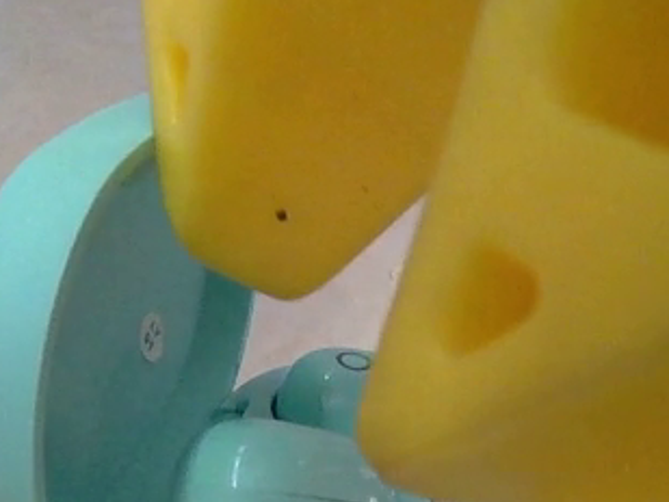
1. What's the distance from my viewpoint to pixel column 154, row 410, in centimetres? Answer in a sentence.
Pixel column 154, row 410 appears at a camera distance of 8.3 cm.
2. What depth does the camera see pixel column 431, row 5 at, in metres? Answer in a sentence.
In this image, the depth of pixel column 431, row 5 is roughly 0.066 m.
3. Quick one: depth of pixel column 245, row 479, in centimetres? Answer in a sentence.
In this image, the depth of pixel column 245, row 479 is roughly 6.9 cm.
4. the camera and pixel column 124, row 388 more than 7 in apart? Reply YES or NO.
NO.
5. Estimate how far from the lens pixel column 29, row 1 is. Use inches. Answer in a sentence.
Pixel column 29, row 1 is at a depth of 25.4 in.
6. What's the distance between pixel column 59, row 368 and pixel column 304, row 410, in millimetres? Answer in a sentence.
Measured point to point, pixel column 59, row 368 and pixel column 304, row 410 are 37 mm apart.
